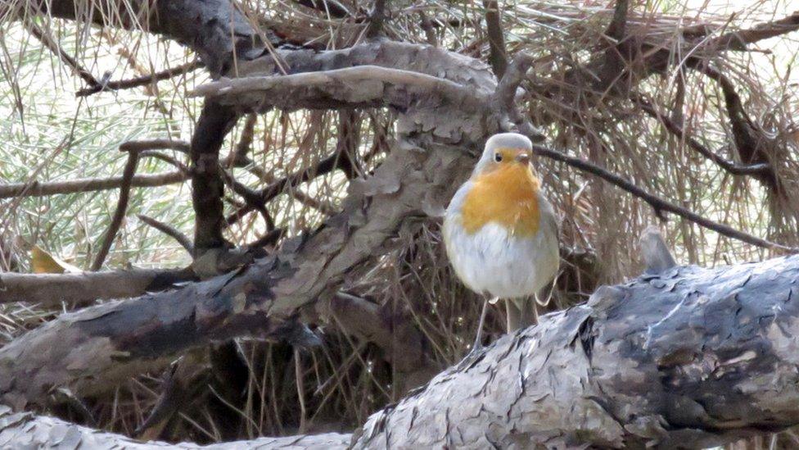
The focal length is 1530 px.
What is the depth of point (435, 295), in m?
1.08
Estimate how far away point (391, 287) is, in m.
1.07
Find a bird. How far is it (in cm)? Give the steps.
Position in the image: (503, 231)
Opposite edges: (501, 133), (507, 331)
Span in pixels = sqrt((507 - 501)^2 + (331 - 133)^2) = 198 px
Actual span ≈ 12.4 cm
Depth = focal length * actual span / span in pixels = 1530 * 12.4 / 198 = 95.8 cm
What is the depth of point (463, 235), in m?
0.96
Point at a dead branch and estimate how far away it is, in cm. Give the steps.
Position in the image: (209, 176)
Opposite edges: (201, 253), (213, 101)
Span in pixels = sqrt((213 - 201)^2 + (253 - 101)^2) = 152 px
Actual span ≈ 10.2 cm
Depth = focal length * actual span / span in pixels = 1530 * 10.2 / 152 = 102.7 cm
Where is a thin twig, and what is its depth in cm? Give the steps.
Position in the image: (696, 143)
Opposite edges: (630, 98), (763, 174)
Span in pixels = sqrt((763 - 630)^2 + (174 - 98)^2) = 153 px
Actual span ≈ 10.5 cm
Depth = focal length * actual span / span in pixels = 1530 * 10.5 / 153 = 105.0 cm
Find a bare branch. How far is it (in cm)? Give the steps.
Position in the image: (658, 202)
Opposite edges: (533, 147), (798, 251)
Span in pixels = sqrt((798 - 533)^2 + (251 - 147)^2) = 285 px
Actual span ≈ 18.4 cm
Depth = focal length * actual span / span in pixels = 1530 * 18.4 / 285 = 98.8 cm
